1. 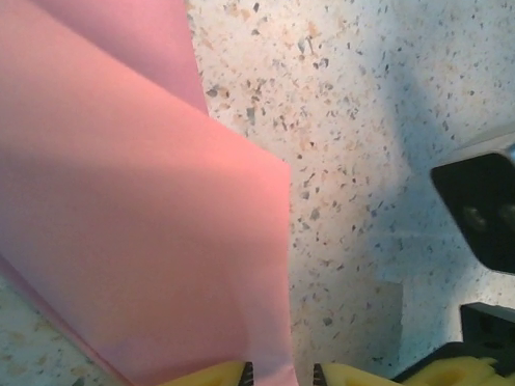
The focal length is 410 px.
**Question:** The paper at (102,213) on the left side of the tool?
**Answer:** yes

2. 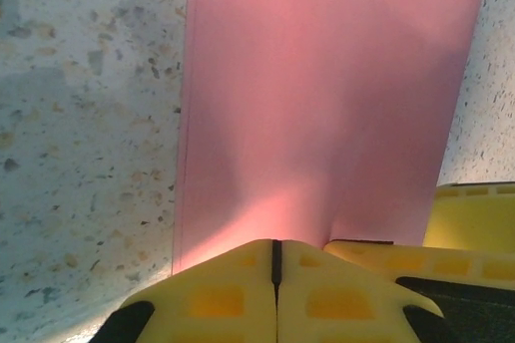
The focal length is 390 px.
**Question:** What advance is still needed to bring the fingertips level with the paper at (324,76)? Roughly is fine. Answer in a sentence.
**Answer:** The fingertips would come level with the paper at (324,76) after a forward move of 0.03 m.

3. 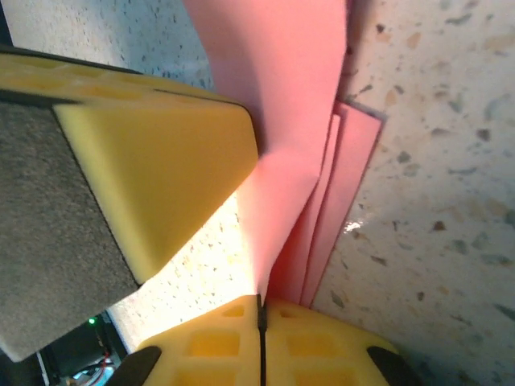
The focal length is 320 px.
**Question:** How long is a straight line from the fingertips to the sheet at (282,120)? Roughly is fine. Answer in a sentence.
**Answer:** The separation between the fingertips and the sheet at (282,120) measures 0.06 m.

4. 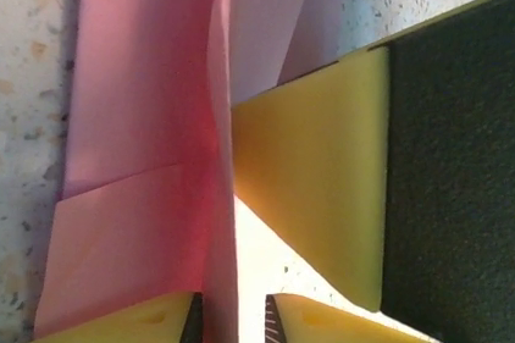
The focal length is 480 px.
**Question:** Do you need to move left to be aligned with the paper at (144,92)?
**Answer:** yes

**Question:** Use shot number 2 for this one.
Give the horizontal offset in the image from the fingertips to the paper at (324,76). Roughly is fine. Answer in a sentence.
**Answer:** I need to move sideways to line up with the paper at (324,76), and the move is 0.01 m to the right.

